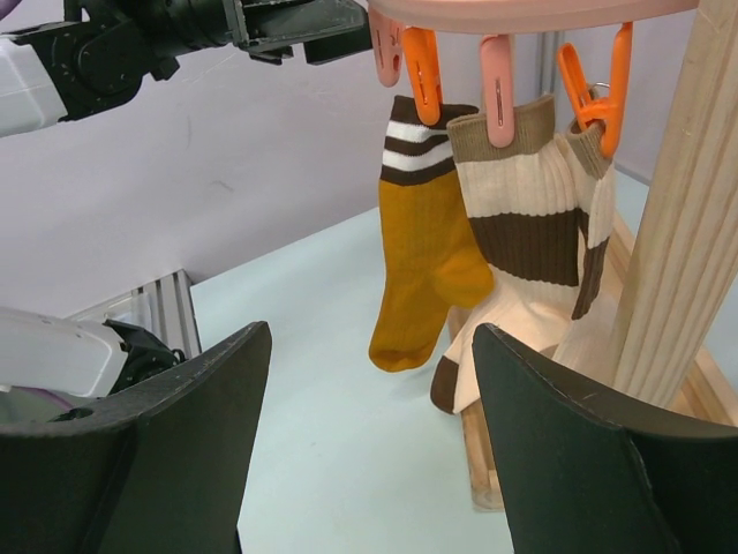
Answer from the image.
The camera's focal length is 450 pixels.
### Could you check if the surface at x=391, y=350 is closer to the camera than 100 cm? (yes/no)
Yes

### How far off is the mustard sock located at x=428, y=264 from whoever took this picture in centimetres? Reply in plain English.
Relative to the camera, the mustard sock located at x=428, y=264 sits at a depth of 36.8 cm.

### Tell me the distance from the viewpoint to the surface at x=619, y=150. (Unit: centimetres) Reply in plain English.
The surface at x=619, y=150 sits 75.1 cm from the camera.

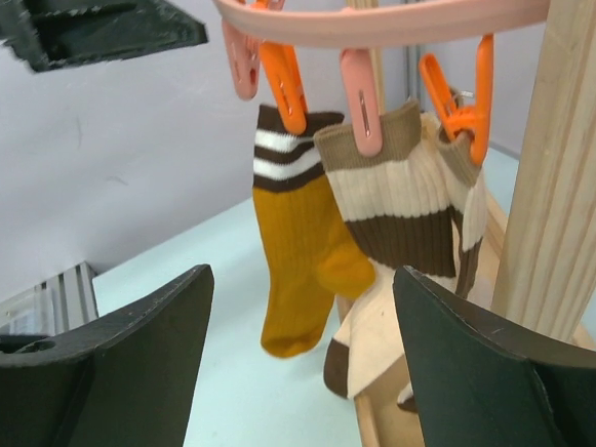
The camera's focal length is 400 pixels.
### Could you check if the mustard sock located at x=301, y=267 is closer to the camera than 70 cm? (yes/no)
Yes

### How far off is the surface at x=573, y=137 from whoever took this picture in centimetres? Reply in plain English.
Relative to the camera, the surface at x=573, y=137 sits at a depth of 14.5 cm.

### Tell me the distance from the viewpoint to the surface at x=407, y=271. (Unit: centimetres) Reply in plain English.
The surface at x=407, y=271 sits 13.4 cm from the camera.

